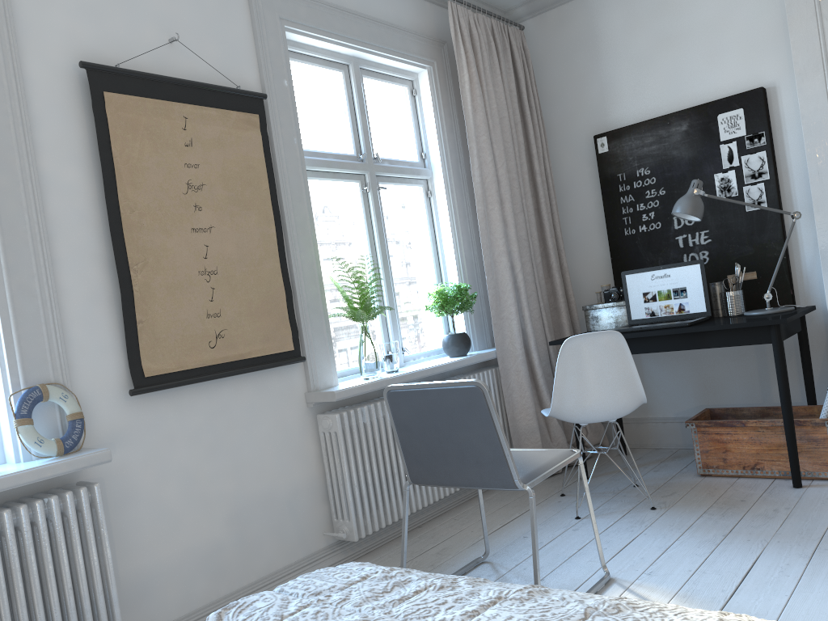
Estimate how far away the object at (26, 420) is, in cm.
218.0
